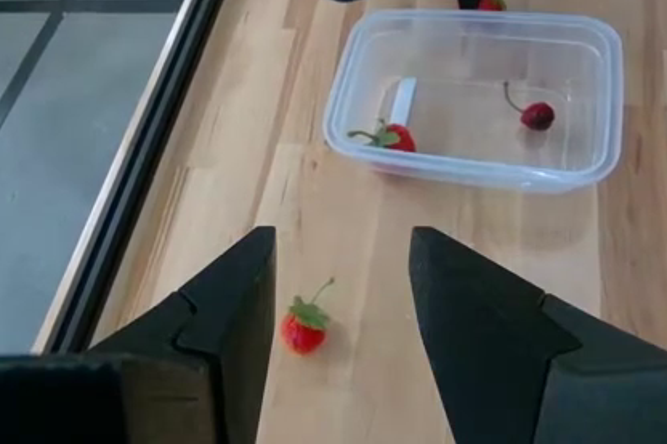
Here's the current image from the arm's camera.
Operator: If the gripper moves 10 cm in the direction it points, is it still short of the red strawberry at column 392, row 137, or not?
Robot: Yes
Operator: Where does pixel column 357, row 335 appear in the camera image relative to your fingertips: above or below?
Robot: Pixel column 357, row 335 appears below the fingertips in the camera image.
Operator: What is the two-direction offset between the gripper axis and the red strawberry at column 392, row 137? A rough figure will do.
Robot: The sideways and vertical offset from the gripper's axis to the red strawberry at column 392, row 137 is 5 cm to the right and 5 cm down.
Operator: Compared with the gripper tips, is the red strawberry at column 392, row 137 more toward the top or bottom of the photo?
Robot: The red strawberry at column 392, row 137 is closer to the top edge than the gripper tips.
